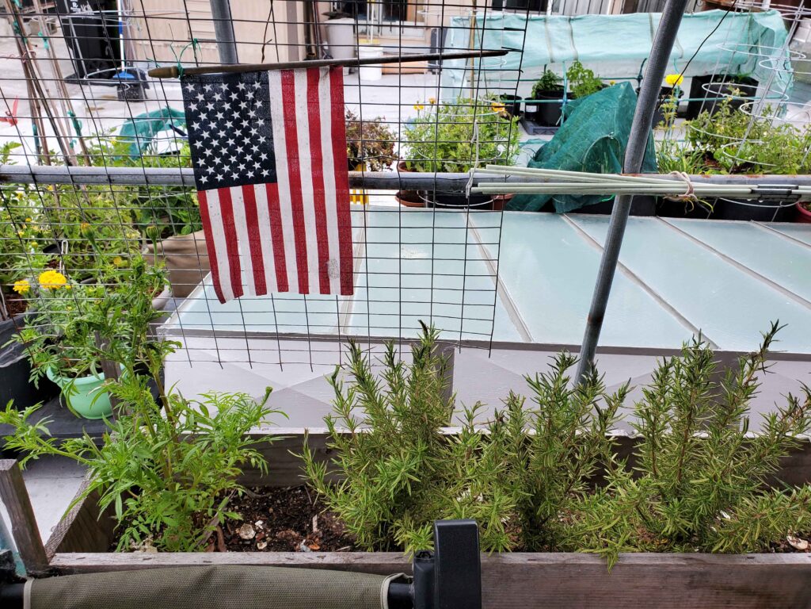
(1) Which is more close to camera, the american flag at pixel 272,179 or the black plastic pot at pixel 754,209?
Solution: The american flag.
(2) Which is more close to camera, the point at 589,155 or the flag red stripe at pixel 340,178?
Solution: The flag red stripe at pixel 340,178.
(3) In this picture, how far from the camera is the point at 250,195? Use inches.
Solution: 54.6 inches.
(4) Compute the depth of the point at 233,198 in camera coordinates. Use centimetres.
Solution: 138.5 centimetres.
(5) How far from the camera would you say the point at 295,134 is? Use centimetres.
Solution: 134.4 centimetres.
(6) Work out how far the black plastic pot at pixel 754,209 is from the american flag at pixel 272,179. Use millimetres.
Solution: 1978 millimetres.
